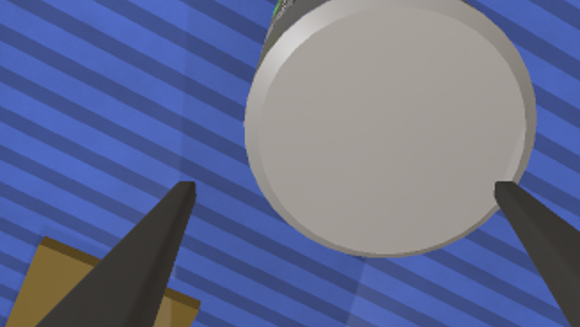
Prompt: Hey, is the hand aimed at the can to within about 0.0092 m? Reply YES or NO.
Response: NO

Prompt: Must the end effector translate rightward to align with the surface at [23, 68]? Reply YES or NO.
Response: NO

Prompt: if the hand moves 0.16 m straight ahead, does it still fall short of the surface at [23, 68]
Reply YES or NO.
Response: NO

